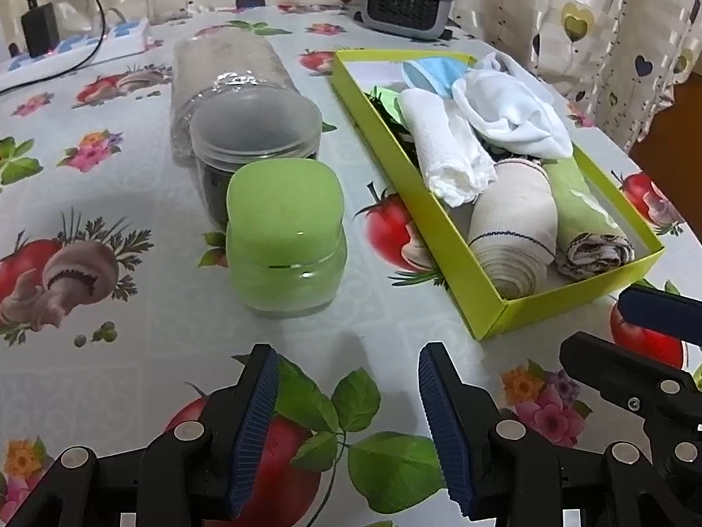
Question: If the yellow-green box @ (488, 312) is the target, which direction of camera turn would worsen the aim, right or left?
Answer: left

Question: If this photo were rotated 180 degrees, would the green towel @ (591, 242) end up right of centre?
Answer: no

